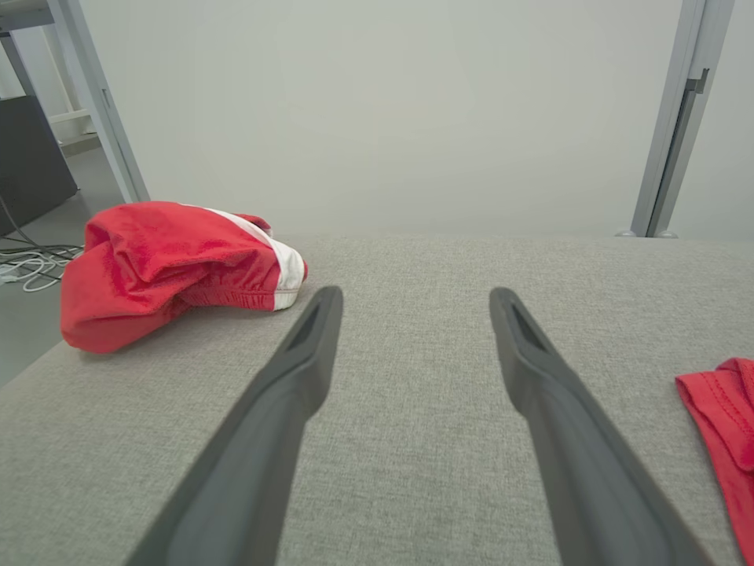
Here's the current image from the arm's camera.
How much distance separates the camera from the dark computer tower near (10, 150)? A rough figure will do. It's roughly 1.31 m from the lens.
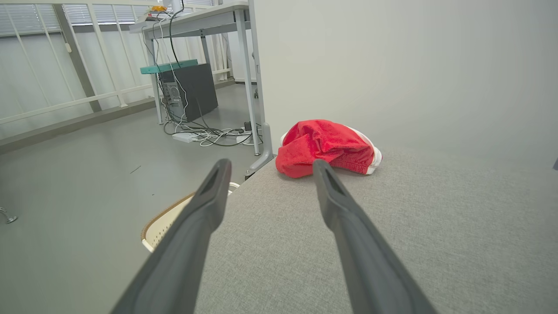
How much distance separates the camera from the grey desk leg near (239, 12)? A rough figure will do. It's roughly 0.99 m from the lens.
